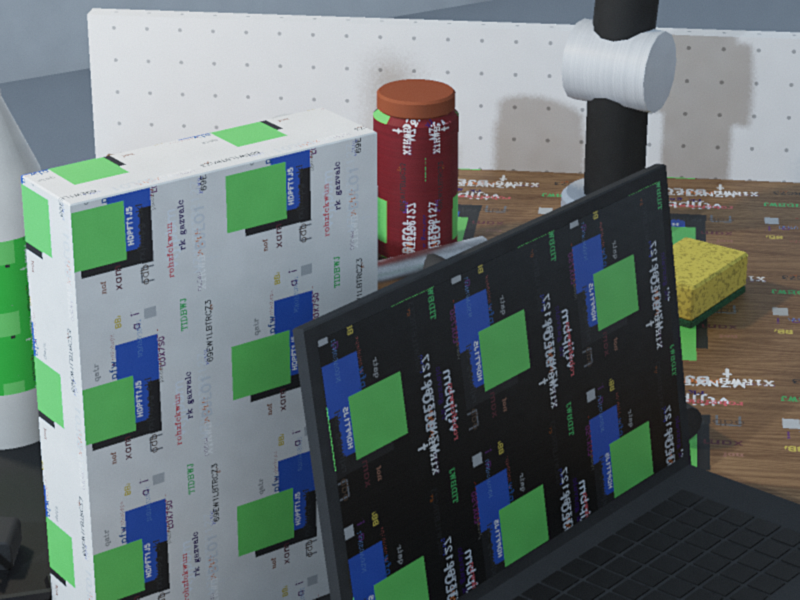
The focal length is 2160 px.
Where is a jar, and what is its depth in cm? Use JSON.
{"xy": [416, 166], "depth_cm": 171.7}
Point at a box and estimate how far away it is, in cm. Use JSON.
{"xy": [191, 354], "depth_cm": 116.7}
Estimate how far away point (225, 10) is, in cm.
481.1
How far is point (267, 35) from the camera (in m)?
1.942
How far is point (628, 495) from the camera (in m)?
1.366
